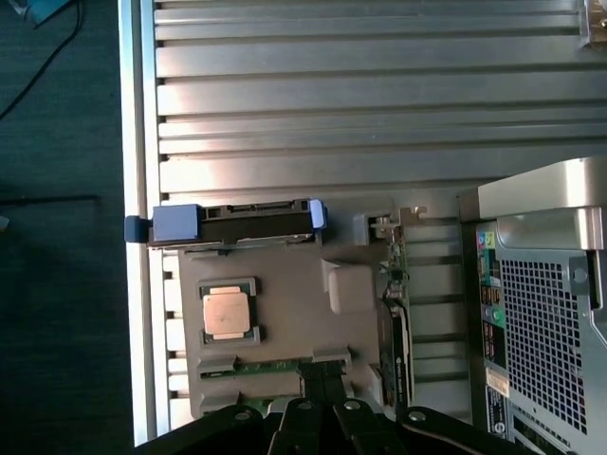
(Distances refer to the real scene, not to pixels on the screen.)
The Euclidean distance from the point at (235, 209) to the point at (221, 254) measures 13.5cm.
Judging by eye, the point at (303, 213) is 22.5cm from the camera.
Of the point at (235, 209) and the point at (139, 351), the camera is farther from the point at (139, 351).
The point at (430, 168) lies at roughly 39.0cm from the camera.
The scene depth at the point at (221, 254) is 35.1cm.
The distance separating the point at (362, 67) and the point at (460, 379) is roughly 34.0cm.
